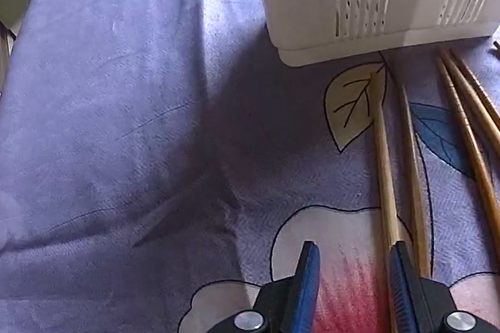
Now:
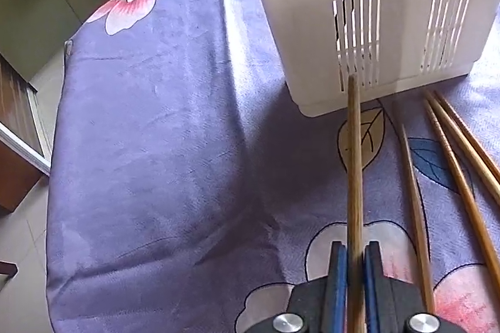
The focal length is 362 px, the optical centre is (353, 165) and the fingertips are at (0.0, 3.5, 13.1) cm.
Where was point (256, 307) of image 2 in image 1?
[205, 308]
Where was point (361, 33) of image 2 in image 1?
out of view
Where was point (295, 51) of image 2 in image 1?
out of view
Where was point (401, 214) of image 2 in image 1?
[399, 201]
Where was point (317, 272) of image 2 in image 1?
[284, 270]
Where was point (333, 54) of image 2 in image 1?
out of view
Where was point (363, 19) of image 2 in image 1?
out of view
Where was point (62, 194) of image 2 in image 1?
[0, 149]
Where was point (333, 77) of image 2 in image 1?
[327, 15]
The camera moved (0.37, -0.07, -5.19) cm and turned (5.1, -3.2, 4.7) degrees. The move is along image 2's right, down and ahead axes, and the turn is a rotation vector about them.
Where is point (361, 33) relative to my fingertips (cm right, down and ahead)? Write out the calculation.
Same point in image 1: out of view, so can't triangulate
Estimated depth ≈ 18.1 cm
Right of the camera ≈ 0.5 cm
Down from the camera ≈ -6.9 cm
From the fingertips = (right, down, depth) - fingertips = (0.5, -6.9, 18.1) - (0.0, 3.5, 13.1) = (0.5, -10.4, 5.0) cm
Between the fingers? no
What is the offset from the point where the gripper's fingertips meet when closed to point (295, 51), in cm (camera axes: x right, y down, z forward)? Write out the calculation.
Same point in image 1: out of view, so can't triangulate
Estimated depth ≈ 17.8 cm
Right of the camera ≈ -3.0 cm
Down from the camera ≈ -5.9 cm
From the fingertips = (right, down, depth) - fingertips = (-3.0, -5.9, 17.8) - (0.0, 3.5, 13.1) = (-3.0, -9.4, 4.7) cm
Between the fingers? no
